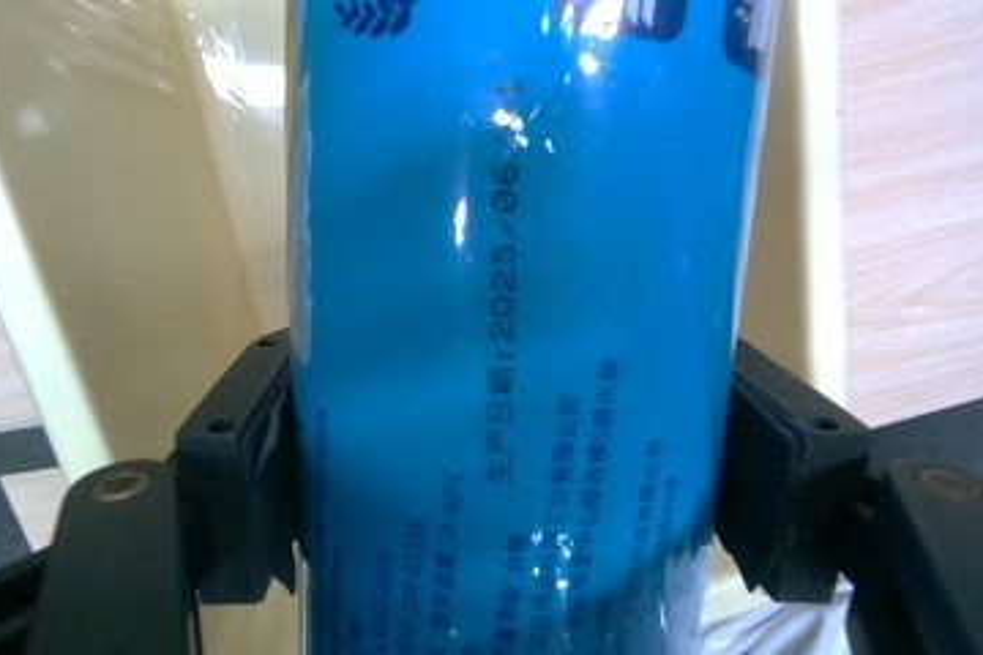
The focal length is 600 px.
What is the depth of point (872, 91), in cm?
28.5
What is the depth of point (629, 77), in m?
0.056
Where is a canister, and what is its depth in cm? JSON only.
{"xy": [509, 342], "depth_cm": 6.1}
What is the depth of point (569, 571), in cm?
6.6
